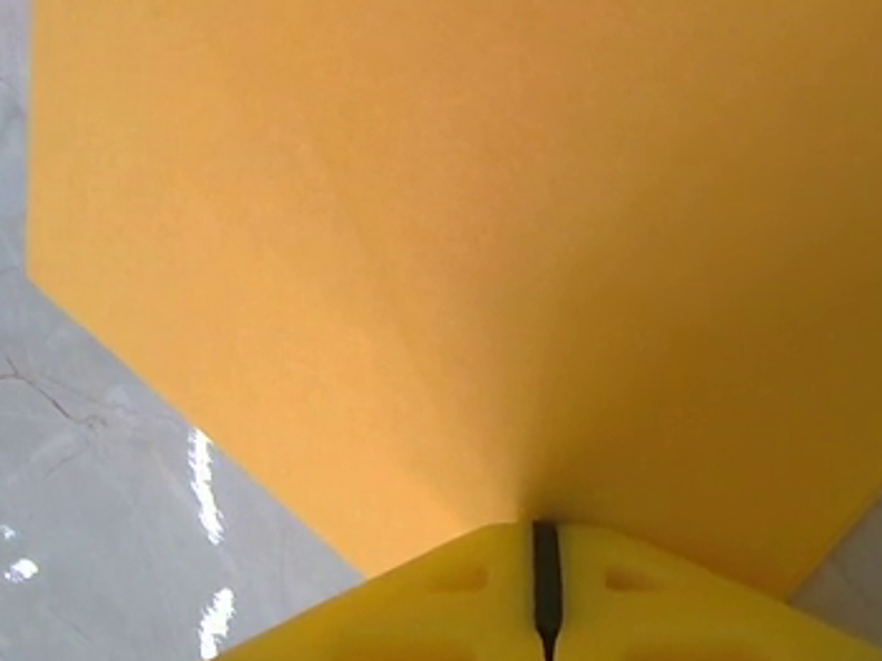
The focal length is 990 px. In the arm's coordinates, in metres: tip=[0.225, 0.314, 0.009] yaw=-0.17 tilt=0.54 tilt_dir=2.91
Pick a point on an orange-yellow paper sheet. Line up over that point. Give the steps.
Orange-yellow paper sheet: pixel (574, 119)
Where the gripper would land: (554, 578)
Gap right in the picture ≈ 0.002 m
Gap up in the picture ≈ 0.046 m
Picture right, in the arm's axes = (cos(yaw), sin(yaw)) = (cos(-0.17), sin(-0.17)) = (0.986, -0.169)
Picture up, in the arm's axes = (-sin(yaw), cos(yaw)) = (0.169, 0.986)
Move = gap right * picture right + gap up * picture up = 0.002 * (0.986, -0.169) + 0.046 * (0.169, 0.986) = (0.010, 0.045) m
Goal = tip + move = (0.225, 0.314) + (0.010, 0.045) = (0.235, 0.359) m
Distance to move = sqrt(0.010^2 + 0.045^2) = 0.046 m
Already lined up (within 0.02 m)? 0.046 >= 0.02, so no
